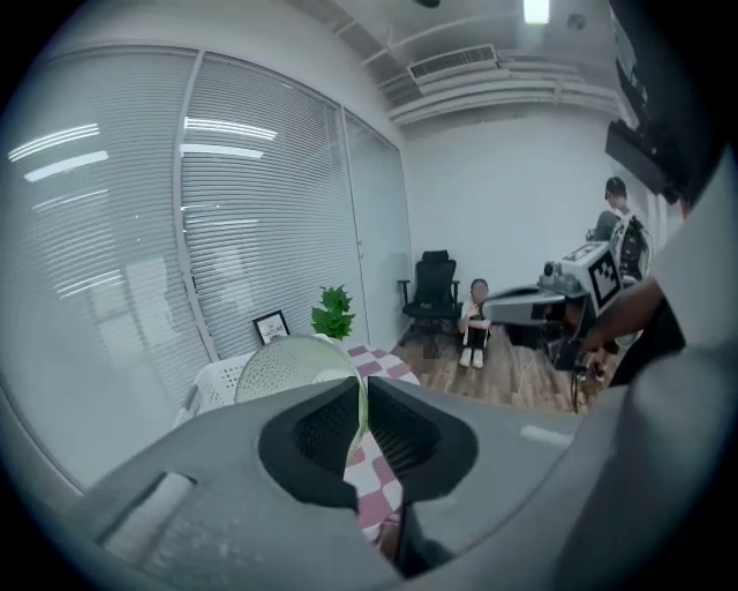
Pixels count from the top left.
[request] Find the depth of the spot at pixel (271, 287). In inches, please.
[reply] ~32.2 inches
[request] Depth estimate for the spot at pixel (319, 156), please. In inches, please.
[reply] ~38.2 inches
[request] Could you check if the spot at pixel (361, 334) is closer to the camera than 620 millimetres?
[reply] nope
